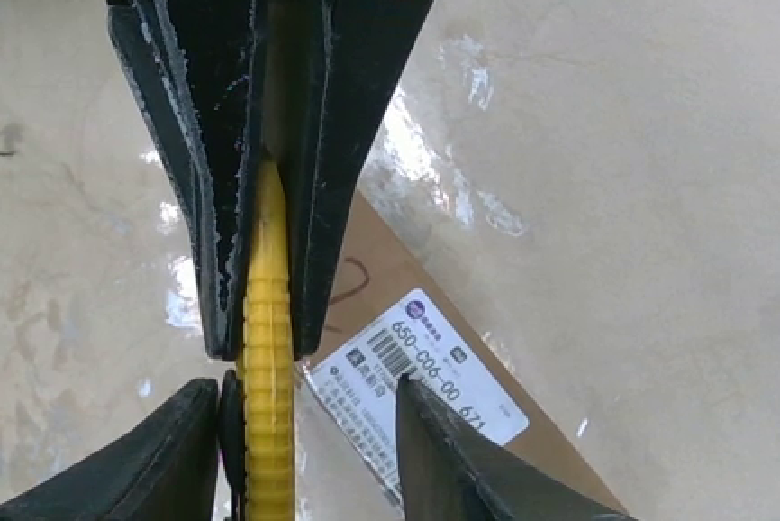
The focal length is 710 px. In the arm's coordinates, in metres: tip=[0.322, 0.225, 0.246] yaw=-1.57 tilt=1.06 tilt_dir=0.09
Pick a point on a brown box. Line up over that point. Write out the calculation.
Brown box: pixel (380, 271)
Spot straight below the gripper: (306, 393)
Gap right in the image ≈ 0.006 m
Gap up in the image ≈ 0.064 m
Image right, in the arm's axes = (cos(yaw), sin(yaw)) = (cos(-1.57), sin(-1.57)) = (0.001, -1.000)
Image up, in the arm's axes = (-sin(yaw), cos(yaw)) = (1.000, 0.001)
Move = gap right × image right + gap up × image up = 0.006 × (0.001, -1.000) + 0.064 × (1.000, 0.001) = (0.064, -0.006) m
New position = tip + move = (0.322, 0.225) + (0.064, -0.006) = (0.386, 0.219) m
Length of the move = √(0.064² + (-0.006)²) = 0.064 m
Lined up already (within 0.02 m)? 0.064 ≥ 0.02, so no
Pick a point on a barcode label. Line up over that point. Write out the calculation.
Barcode label: pixel (384, 347)
Spot straight below the gripper: (306, 393)
Gap right in the image ≈ 0.007 m
Gap up in the image ≈ 0.030 m
Image right, in the arm's axes = (cos(yaw), sin(yaw)) = (cos(-1.57), sin(-1.57)) = (0.001, -1.000)
Image up, in the arm's axes = (-sin(yaw), cos(yaw)) = (1.000, 0.001)
Move = gap right × image right + gap up × image up = 0.007 × (0.001, -1.000) + 0.030 × (1.000, 0.001) = (0.030, -0.007) m
New position = tip + move = (0.322, 0.225) + (0.030, -0.007) = (0.352, 0.218) m
Length of the move = √(0.030² + (-0.007)²) = 0.031 m
Lined up already (within 0.02 m)? 0.031 ≥ 0.02, so no
